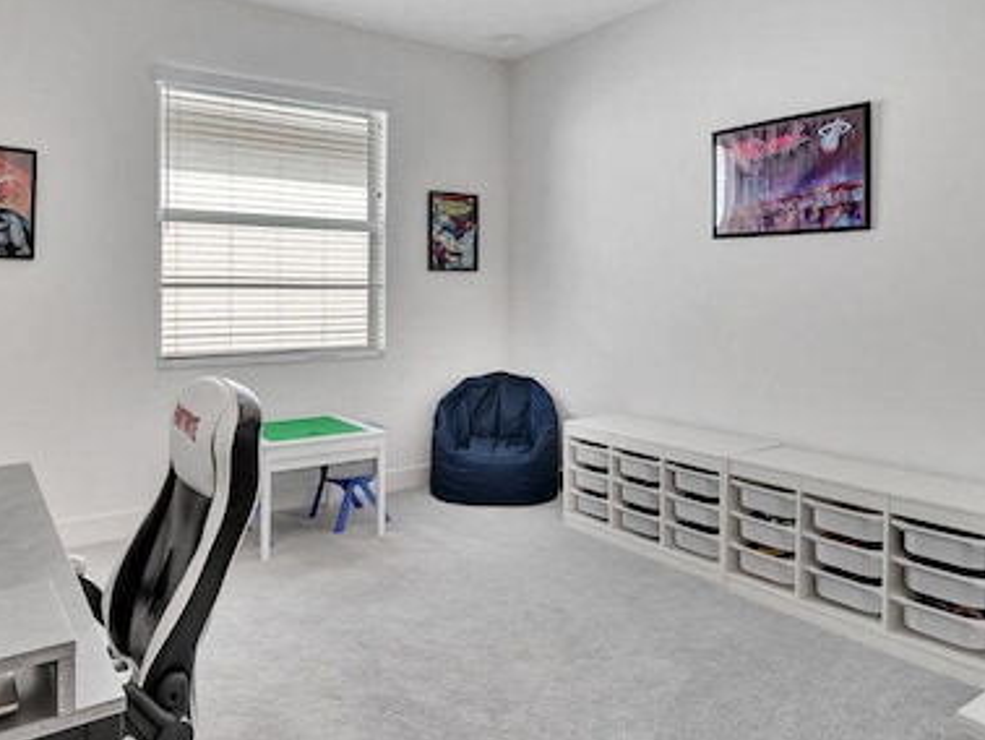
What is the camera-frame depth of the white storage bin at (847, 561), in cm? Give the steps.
Opposite edges: (812, 550), (883, 568)
Physical span across the line of sight ≈ 27.7 cm
Apparent span = sqrt((883 - 812)^2 + (568 - 550)^2) = 73 px
Focal length ≈ 790 px
Depth = focal length * physical span / apparent span = 790 * 27.7 / 73 = 299.8 cm
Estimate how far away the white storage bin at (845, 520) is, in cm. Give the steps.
Opposite edges: (809, 515), (884, 531)
Physical span across the line of sight ≈ 29.2 cm
Apparent span = sqrt((884 - 809)^2 + (531 - 515)^2) = 77 px
Depth = focal length * physical span / apparent span = 790 * 29.2 / 77 = 299.6 cm
